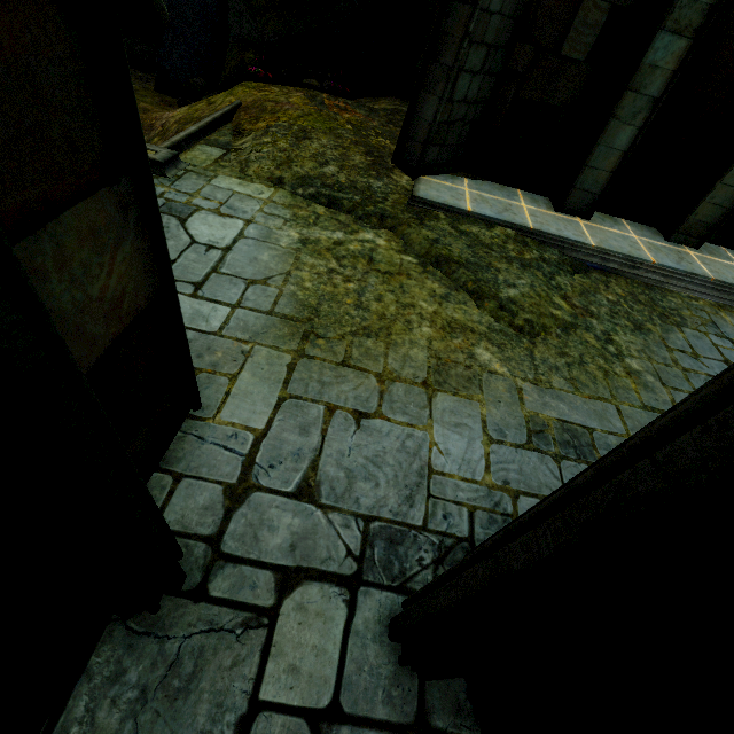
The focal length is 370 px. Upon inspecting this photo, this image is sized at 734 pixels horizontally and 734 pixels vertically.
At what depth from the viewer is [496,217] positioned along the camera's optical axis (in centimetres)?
622

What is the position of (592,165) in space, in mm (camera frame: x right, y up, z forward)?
(3975, 3550, 6473)

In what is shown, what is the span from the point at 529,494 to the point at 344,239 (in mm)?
4040

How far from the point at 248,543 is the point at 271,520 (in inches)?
7.9

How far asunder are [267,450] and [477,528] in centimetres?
175

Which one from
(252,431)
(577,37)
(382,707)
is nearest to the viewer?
(382,707)

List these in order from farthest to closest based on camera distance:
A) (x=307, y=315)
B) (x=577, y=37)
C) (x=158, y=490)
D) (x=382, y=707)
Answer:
(x=577, y=37), (x=307, y=315), (x=158, y=490), (x=382, y=707)

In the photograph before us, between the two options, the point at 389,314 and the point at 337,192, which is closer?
the point at 389,314

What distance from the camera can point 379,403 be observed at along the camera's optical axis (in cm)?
346

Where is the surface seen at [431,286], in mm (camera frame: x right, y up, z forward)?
(879, 1097, 4980)

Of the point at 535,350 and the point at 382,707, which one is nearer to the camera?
the point at 382,707

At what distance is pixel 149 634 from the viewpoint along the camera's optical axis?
205 centimetres

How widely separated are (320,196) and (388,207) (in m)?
1.11

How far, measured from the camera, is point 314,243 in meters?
5.07

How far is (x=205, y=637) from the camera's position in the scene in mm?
2096

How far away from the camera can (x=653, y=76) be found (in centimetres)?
564

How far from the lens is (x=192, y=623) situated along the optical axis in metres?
2.12

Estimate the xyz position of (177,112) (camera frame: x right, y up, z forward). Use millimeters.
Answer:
(-4493, 6013, 8688)

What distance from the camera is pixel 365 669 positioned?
2150 mm

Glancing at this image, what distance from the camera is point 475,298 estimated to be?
494cm

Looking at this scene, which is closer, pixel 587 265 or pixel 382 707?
pixel 382 707

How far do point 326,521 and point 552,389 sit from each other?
2897 millimetres

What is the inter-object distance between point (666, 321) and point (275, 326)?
5861 millimetres
